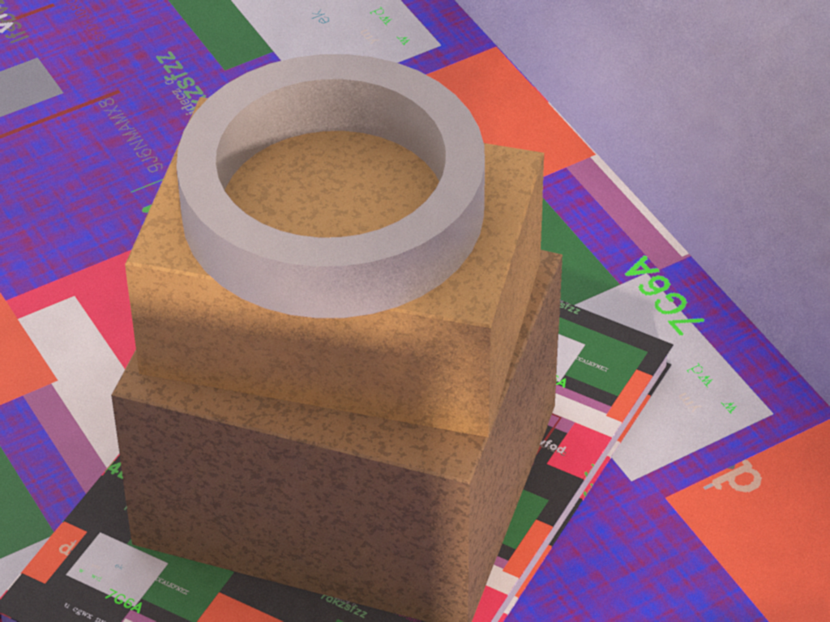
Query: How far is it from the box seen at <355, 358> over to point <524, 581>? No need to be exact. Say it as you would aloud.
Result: Five inches
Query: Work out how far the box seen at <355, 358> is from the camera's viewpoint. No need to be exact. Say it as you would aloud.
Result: Thirty-four inches
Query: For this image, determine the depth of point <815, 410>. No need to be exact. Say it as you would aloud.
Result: Forty inches
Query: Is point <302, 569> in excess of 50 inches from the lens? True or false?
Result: False
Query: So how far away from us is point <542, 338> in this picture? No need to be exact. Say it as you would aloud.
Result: Thirty-seven inches
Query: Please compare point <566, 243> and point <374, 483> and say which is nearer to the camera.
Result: Point <374, 483>
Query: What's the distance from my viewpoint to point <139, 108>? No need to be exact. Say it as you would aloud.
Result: Forty-five inches
